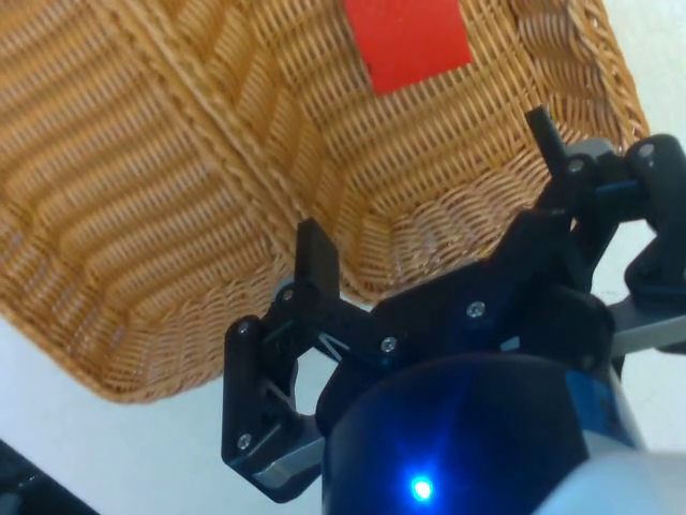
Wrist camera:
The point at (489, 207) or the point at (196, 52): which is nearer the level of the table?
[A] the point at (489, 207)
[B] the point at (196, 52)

A

